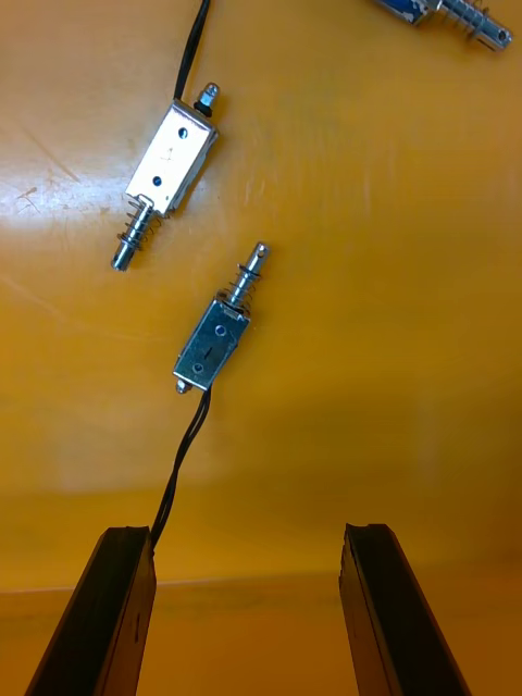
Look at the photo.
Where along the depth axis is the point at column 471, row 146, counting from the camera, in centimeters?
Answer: 13.5
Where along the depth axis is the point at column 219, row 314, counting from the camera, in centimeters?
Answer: 13.8
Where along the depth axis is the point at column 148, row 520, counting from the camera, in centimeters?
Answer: 17.8
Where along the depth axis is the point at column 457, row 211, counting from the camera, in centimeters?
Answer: 14.1
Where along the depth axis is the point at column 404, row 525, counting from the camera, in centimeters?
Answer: 18.0
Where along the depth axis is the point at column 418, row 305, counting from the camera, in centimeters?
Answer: 15.1
